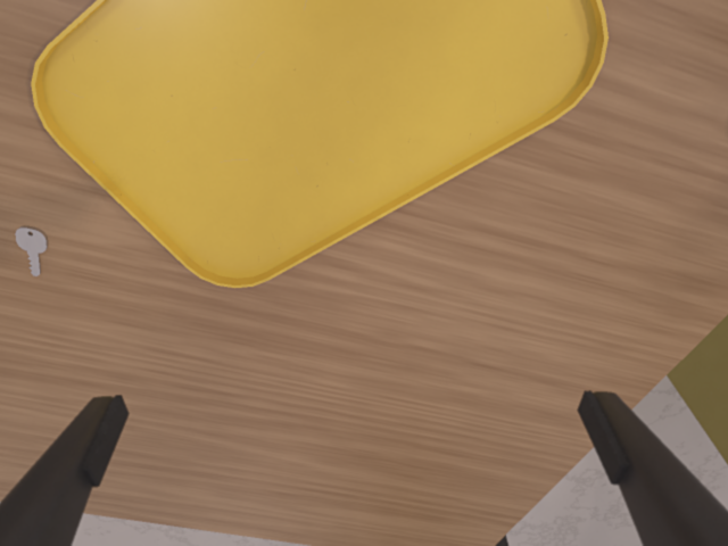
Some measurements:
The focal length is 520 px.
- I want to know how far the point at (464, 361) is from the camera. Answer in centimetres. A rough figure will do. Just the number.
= 47
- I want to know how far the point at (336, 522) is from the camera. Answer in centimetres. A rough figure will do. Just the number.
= 64
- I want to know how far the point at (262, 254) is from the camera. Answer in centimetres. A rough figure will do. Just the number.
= 39
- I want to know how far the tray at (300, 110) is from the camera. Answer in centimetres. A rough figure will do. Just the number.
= 32
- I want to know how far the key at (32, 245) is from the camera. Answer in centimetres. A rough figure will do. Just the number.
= 37
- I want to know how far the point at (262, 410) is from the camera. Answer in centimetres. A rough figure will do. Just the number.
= 50
